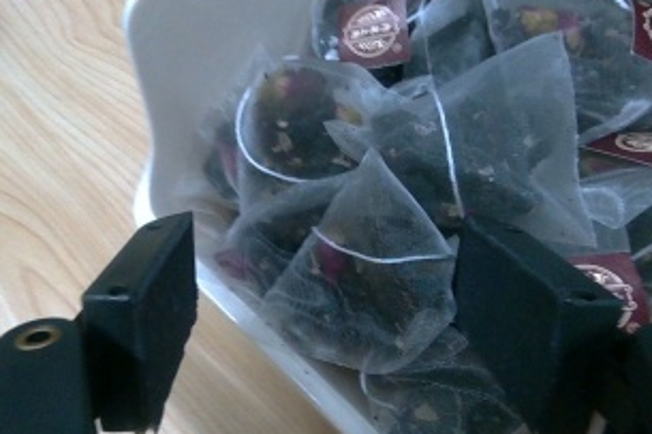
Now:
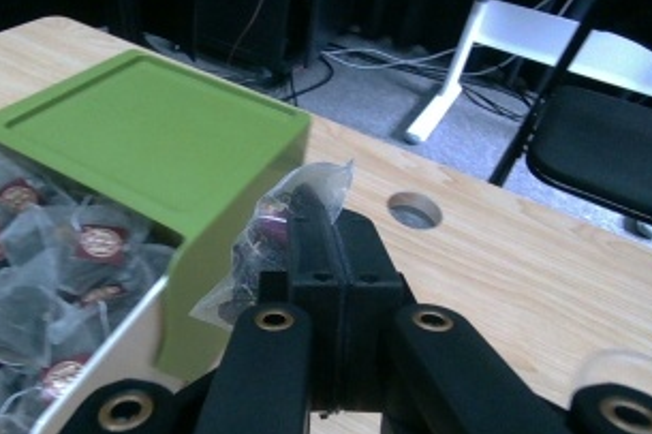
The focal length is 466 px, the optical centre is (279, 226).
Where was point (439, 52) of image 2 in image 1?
out of view
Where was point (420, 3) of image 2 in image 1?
out of view
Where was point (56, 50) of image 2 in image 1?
out of view
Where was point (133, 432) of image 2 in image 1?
on the gripper
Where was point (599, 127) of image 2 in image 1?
out of view
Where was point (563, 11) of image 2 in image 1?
out of view
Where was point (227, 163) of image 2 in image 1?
out of view
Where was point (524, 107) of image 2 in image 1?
out of view
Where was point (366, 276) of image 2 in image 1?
on the gripper
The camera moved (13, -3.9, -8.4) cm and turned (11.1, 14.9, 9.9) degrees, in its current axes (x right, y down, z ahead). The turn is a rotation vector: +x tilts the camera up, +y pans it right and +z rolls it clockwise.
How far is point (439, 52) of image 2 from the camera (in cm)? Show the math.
Same point in image 1: out of view, so can't triangulate
Estimated depth ≈ 201.9 cm
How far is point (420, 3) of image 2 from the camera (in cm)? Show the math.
Same point in image 1: out of view, so can't triangulate
Estimated depth ≈ 192.7 cm
